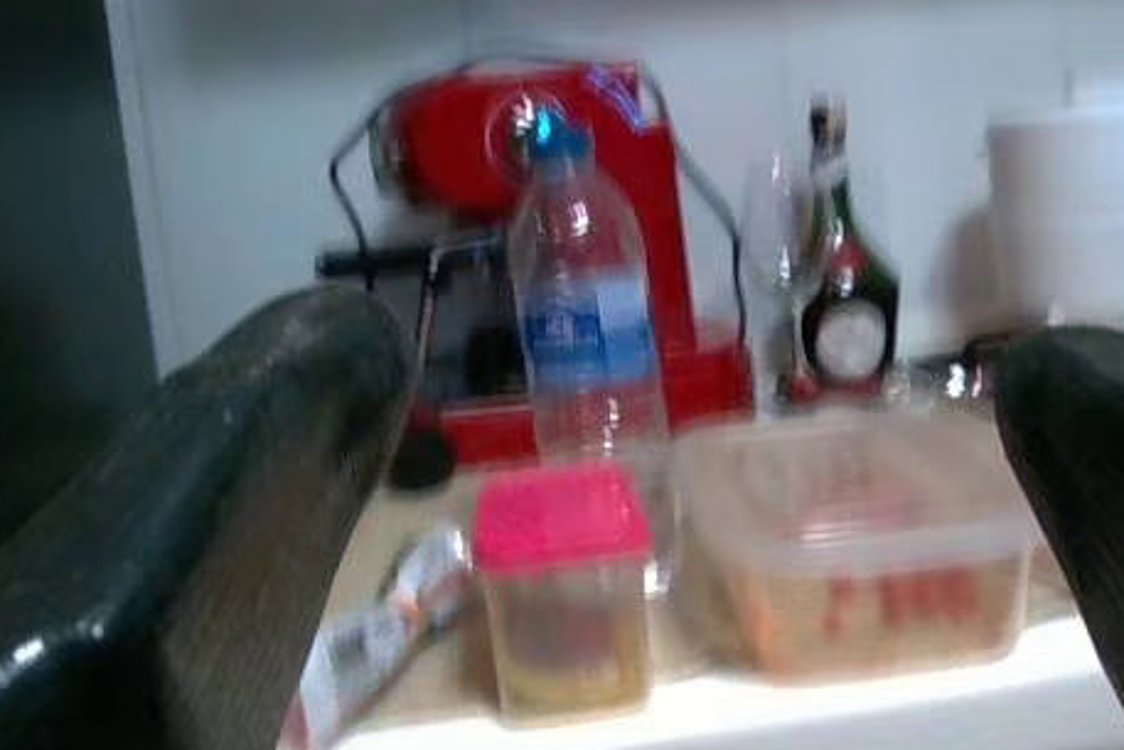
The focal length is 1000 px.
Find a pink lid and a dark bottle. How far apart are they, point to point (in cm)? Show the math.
Pink lid: pixel (569, 515), depth ≈ 38.6 cm
Dark bottle: pixel (852, 315), depth ≈ 81.5 cm
Difference in the image plane ≈ 21.5 cm
Depth difference = 81.5 − 38.6 = 42.9 cm
Distance = √(difference in the image plane² + depth difference²) = √(21.5² + 42.9²) = 48.0 cm
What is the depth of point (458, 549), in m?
0.46
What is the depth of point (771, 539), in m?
0.37
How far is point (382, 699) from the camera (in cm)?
38.4
